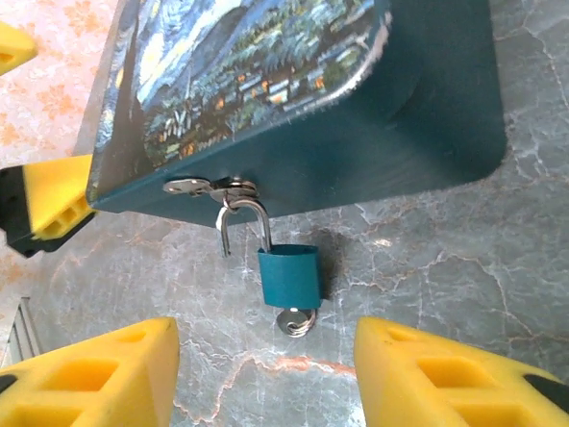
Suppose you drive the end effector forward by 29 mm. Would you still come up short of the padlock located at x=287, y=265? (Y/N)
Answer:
Y
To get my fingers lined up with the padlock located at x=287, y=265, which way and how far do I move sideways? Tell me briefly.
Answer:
About 8 mm right, I think.
